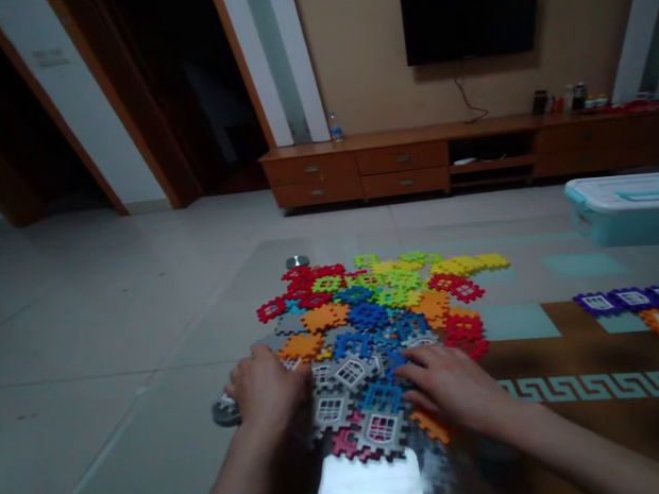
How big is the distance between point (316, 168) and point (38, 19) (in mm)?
1864

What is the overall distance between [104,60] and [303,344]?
251.3cm

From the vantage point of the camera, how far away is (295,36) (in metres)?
1.676

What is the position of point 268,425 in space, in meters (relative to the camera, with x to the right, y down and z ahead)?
(-0.053, 0.216, 0.352)

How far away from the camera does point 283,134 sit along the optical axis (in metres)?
2.101

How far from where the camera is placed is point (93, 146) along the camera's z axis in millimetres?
2464

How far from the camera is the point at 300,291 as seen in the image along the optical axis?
0.649 meters

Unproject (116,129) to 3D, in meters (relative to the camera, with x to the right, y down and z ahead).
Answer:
(-1.404, -1.046, 2.313)

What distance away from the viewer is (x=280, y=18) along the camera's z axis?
1.603 m

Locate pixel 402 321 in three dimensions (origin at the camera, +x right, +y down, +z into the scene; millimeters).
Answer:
(111, 145, 517)

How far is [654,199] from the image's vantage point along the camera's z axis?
1.782 feet

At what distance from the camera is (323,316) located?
0.560 metres

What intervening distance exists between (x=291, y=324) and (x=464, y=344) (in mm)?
262

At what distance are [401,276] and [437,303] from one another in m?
0.106

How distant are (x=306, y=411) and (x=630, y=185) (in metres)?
0.780

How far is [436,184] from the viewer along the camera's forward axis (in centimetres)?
188.2

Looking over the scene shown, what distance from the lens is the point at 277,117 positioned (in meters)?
2.014
